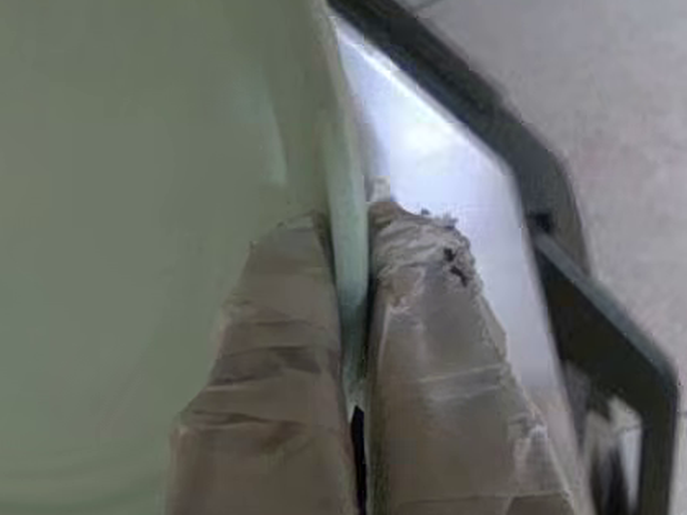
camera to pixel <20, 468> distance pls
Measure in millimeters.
Approx. 206 mm.

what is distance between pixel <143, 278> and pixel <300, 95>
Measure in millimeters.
Approx. 56 mm.

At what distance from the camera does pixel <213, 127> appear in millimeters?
Approx. 158 mm.

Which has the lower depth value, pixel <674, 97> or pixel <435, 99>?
Pixel <435, 99>.

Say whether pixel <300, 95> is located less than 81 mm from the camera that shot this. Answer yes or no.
No.

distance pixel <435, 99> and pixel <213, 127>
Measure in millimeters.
Approx. 327 mm.

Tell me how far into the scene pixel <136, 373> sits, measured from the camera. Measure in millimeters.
Approx. 190 mm.

